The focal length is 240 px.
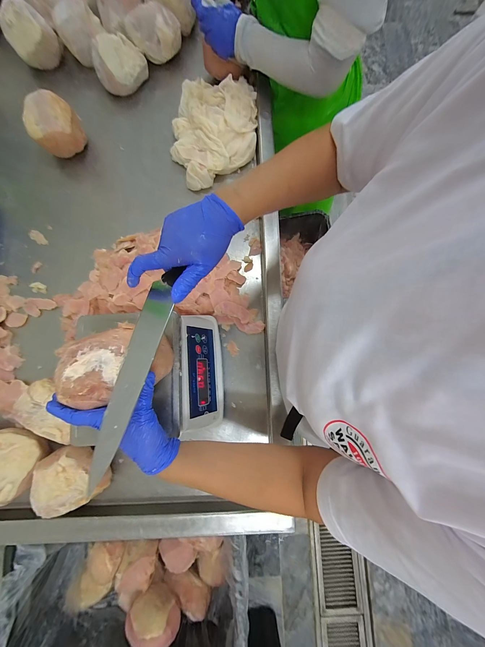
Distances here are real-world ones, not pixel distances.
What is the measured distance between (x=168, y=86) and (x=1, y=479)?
1.039 m

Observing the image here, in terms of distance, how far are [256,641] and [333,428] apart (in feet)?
4.829

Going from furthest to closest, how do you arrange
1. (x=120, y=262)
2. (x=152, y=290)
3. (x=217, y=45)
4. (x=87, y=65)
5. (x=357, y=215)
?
(x=87, y=65) > (x=217, y=45) > (x=120, y=262) > (x=152, y=290) > (x=357, y=215)

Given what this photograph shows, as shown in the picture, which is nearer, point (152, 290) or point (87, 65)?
point (152, 290)

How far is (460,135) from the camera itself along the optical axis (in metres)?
0.161

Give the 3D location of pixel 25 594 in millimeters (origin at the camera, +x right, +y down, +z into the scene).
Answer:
(-499, 623, 551)

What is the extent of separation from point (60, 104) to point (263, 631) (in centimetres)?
206.5

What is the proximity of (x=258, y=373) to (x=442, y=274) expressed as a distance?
0.414 meters

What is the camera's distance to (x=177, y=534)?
437 millimetres

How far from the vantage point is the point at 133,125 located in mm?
663

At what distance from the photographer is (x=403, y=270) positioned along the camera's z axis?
0.591 feet

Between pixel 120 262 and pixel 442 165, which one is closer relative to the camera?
pixel 442 165

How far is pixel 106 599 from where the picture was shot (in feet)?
2.255

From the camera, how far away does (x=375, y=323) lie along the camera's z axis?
0.197m

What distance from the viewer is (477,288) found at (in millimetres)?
140

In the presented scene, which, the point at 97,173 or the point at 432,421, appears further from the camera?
the point at 97,173

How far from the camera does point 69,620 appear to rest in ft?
2.004

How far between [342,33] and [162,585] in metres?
1.340

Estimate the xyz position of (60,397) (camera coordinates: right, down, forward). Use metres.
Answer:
(-0.233, 0.095, 0.307)

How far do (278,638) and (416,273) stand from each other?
5.787 ft

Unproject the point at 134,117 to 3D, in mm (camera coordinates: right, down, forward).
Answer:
(-302, -576, 672)

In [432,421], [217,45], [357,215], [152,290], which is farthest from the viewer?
[217,45]

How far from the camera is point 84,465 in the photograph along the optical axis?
0.429 m
